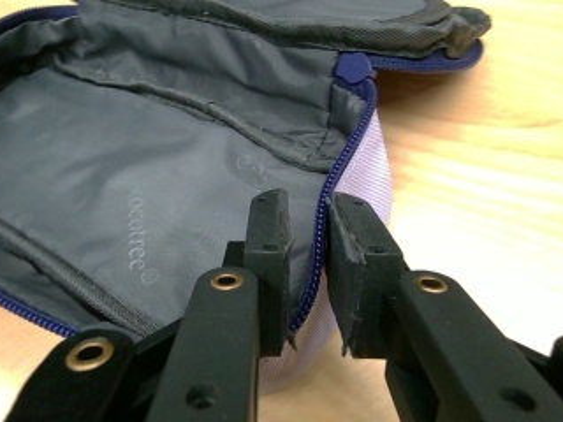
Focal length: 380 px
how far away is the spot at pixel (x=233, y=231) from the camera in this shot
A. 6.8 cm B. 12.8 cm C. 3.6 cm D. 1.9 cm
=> B
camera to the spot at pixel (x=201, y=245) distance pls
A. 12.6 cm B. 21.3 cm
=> A
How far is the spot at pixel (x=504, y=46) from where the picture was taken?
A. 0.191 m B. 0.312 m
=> A
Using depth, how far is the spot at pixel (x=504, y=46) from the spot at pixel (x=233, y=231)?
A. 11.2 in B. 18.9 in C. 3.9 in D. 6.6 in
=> D
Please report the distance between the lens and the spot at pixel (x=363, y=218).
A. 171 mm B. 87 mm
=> B
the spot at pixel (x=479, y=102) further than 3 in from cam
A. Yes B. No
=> A
